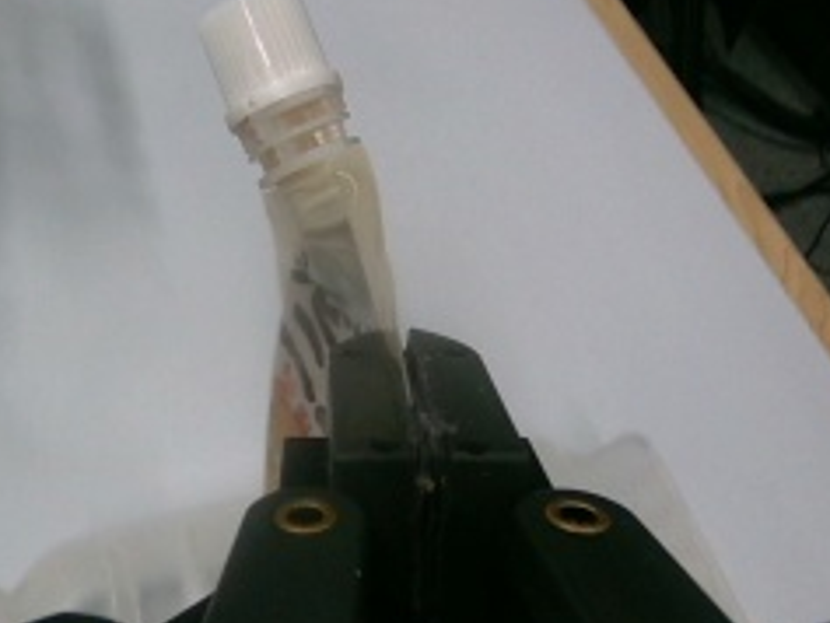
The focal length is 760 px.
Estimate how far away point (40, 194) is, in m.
0.418
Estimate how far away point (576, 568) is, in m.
0.068
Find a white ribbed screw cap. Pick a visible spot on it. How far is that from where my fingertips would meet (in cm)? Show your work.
Where the fingertips would meet: pixel (381, 407), depth ~ 11.2 cm
White ribbed screw cap: pixel (264, 47), depth ~ 11.8 cm
Ahead = object depth - fingertip depth = 11.8 - 11.2 = 0.6 cm
Right of the fingertips ~ -1.8 cm
Down from the fingertips ~ -5.6 cm
Distance = sqrt(ahead**2 + right**2 + down**2) = sqrt(0.6**2 + (-1.8)**2 + (-5.6)**2) = 5.9 cm
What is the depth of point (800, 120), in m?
1.494
